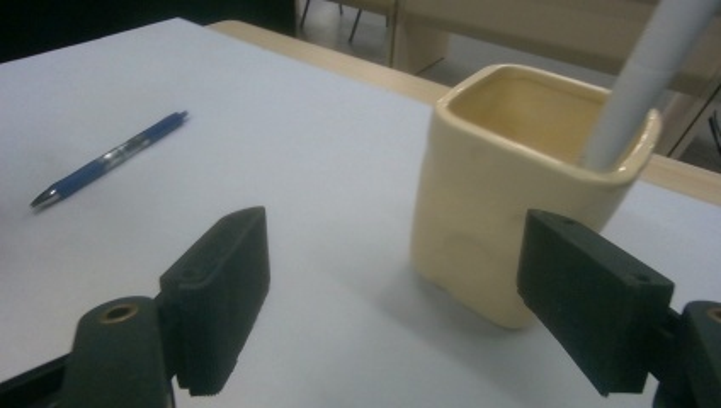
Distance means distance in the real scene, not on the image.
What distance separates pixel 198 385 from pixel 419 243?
0.160 metres

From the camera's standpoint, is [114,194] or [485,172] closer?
[485,172]

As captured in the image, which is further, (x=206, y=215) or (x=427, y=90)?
(x=427, y=90)

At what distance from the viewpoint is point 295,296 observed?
0.219m

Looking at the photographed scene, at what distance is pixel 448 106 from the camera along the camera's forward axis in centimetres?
16.6

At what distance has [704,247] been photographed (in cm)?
26.5

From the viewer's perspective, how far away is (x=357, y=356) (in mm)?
195

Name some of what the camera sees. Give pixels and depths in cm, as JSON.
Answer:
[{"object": "cup", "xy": [510, 196], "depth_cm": 15.1}]

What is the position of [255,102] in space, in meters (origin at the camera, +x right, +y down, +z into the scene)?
(-0.109, -0.106, 0.386)

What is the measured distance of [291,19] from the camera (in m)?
1.388

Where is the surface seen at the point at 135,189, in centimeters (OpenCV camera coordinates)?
(-17.3, -1.1, 28.3)

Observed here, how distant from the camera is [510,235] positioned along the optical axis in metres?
0.162

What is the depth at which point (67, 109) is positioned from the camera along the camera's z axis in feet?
1.188

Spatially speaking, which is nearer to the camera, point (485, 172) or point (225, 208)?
point (485, 172)

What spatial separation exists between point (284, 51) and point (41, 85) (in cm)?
28.8

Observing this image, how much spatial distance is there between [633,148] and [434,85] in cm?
35.8

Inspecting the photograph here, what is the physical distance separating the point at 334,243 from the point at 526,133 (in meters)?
0.138

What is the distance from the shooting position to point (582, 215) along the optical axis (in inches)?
5.50
